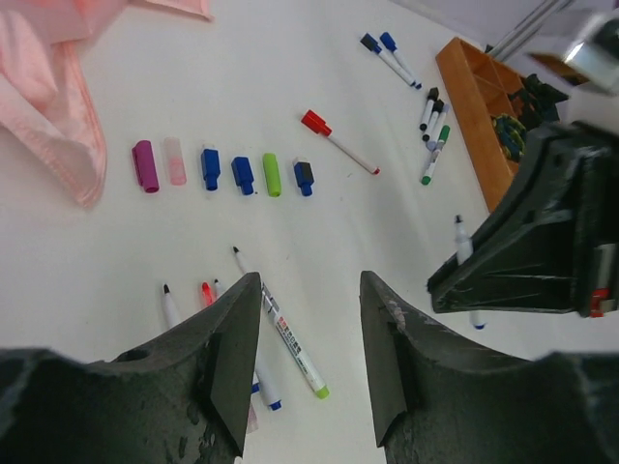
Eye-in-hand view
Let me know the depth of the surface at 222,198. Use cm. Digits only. 31.8
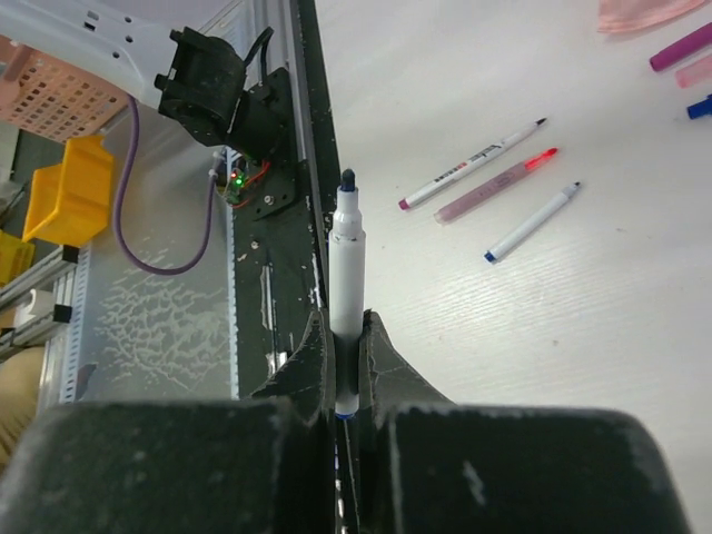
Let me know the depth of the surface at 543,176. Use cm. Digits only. 33.1
